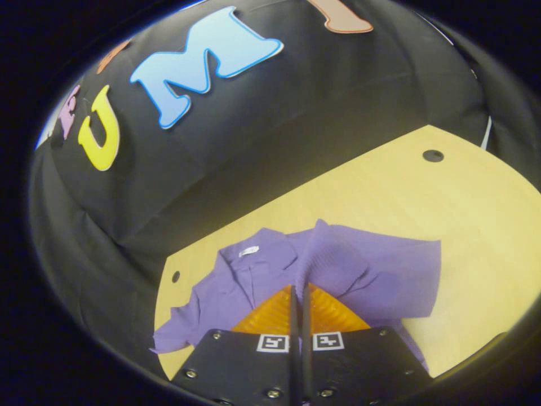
Need depth of point x=212, y=107 from the camera. Answer in mm. Number only.
368

Is the tabletop at x=433, y=155 further back in the scene than point x=425, y=113? Yes or no?
no

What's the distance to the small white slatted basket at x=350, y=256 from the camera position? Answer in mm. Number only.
not in view

Please tell me the depth of point x=178, y=216 as seen from the camera. Answer in mm. Number only.
598

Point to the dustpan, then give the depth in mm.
not in view

Find the purple collared shirt. Give the pixel, then the depth in mm.
x=387, y=276, 184 millimeters

